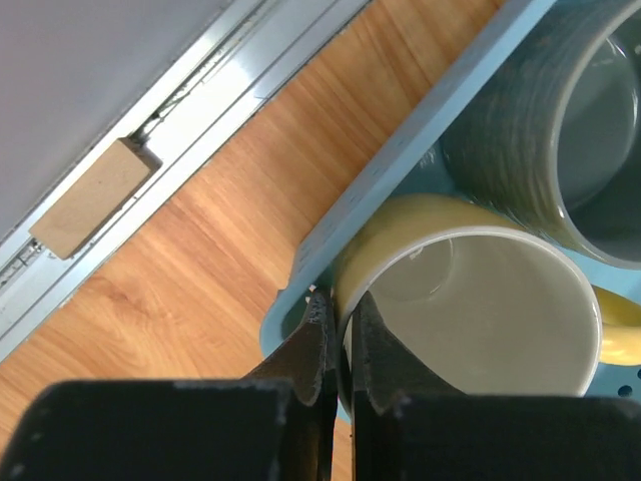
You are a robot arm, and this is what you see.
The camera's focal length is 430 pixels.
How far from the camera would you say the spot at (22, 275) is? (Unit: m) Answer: Around 0.261 metres.
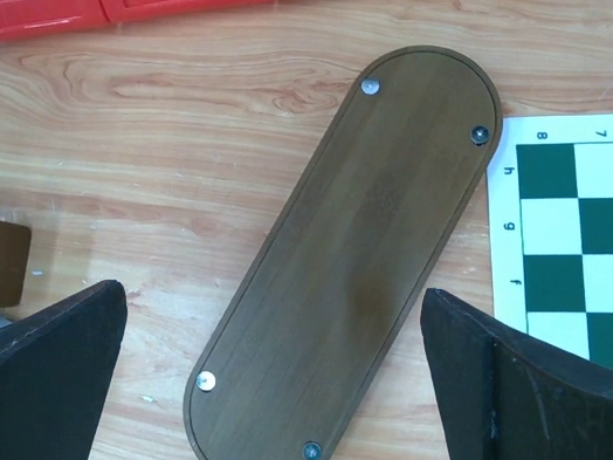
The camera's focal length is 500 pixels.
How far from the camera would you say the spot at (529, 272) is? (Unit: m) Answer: Around 0.329 metres.
